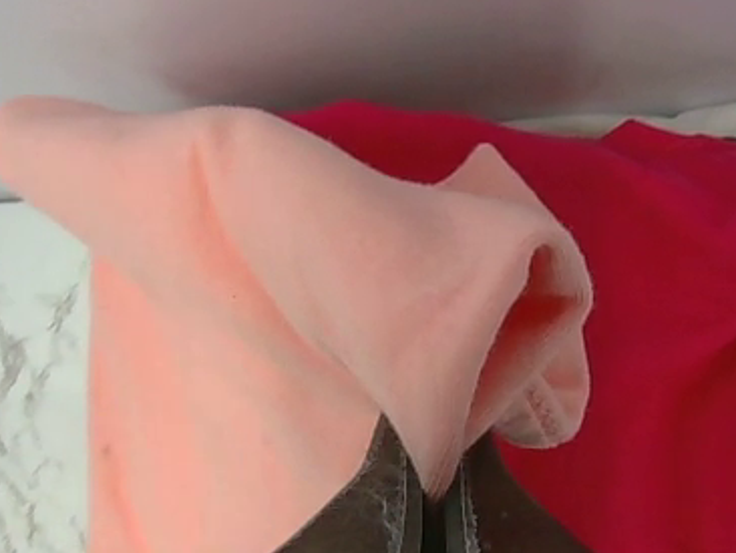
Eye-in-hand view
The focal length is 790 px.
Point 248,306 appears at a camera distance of 174 millimetres.
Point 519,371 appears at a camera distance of 120 millimetres.
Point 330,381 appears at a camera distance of 165 millimetres.
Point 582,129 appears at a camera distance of 319 millimetres.
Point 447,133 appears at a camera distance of 255 millimetres.
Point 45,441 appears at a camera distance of 402 millimetres.
